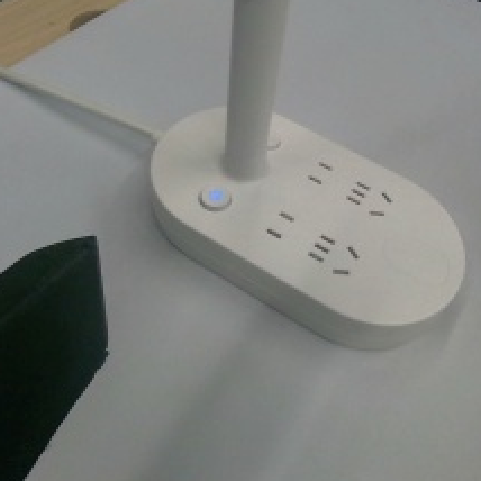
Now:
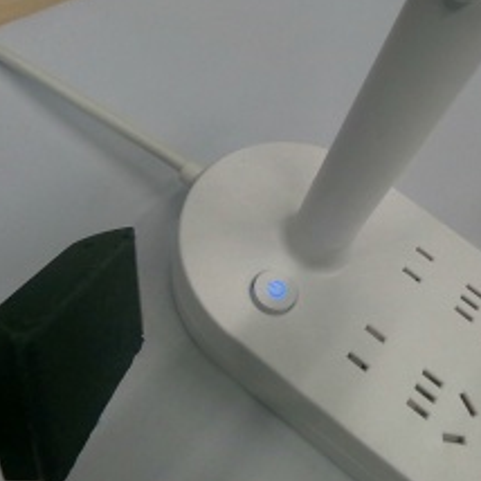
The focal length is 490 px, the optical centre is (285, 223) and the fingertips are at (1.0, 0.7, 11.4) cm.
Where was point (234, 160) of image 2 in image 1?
[186, 123]
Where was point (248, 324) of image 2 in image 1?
[198, 218]
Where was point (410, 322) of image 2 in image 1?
[312, 208]
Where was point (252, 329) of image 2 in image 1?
[201, 220]
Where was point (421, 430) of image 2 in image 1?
[318, 269]
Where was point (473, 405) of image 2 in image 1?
[356, 253]
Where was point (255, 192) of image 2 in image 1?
[200, 141]
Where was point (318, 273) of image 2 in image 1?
[245, 183]
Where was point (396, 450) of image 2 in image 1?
[300, 280]
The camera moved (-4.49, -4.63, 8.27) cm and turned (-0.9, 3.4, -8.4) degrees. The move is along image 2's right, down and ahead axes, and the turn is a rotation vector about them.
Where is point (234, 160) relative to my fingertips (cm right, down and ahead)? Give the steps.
Match in image 1: (186, 123)
Lens distortion: small
Corrected for the turn = (186, 123) rotated by (0.9, -3.4, 8.4) degrees = (172, 98)
Shift in x = 172 − 234 = -62 px
Pixels from centre = 172 − 285 = -113 px
Depth = (focal length × move right − pixels from centre × move ahead) / shift = (490 × (-4.49) − (-113) × 8.27) / (-62) = (-2200.1 − (-934.51)) / (-62) = -1265.59 / (-62) = 20.4 cm
Right of the camera = (x − centre x) × depth / focal length = (234 − 285) × 20.4 / 490 = -2.1 cm
Down from the camera = (y − centre y) × depth / focal length = (160 − 223) × 20.4 / 490 = -2.6 cm
Offset = (right, down, depth) − fingertips = (-2.1, -2.6, 20.4) − (1.0, 0.7, 11.4) = (-3.1, -3.3, 9.0) cm
Between the fingers? no
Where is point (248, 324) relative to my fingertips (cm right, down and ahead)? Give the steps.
Match in image 1: (198, 218)
Lens distortion: small
Corrected for the turn = (198, 218) rotated by (0.9, -3.4, 8.4) degrees = (170, 195)
Shift in y = 195 − 324 = -129 px
Pixels from centre = 195 − 223 = -28 px
Depth = (focal length × move down − pixels from centre × move ahead) / shift = (490 × (-4.63) − (-28) × 8.27) / (-129) = (-2268.7 − (-231.56)) / (-129) = -2037.14 / (-129) = 15.8 cm
Right of the camera = (x − centre x) × depth / focal length = (248 − 285) × 15.8 / 490 = -1.2 cm
Down from the camera = (y − centre y) × depth / focal length = (324 − 223) × 15.8 / 490 = 3.3 cm
Offset = (right, down, depth) − fingertips = (-1.2, 3.3, 15.8) − (1.0, 0.7, 11.4) = (-2.2, 2.6, 4.4) cm
Between the fingers? no
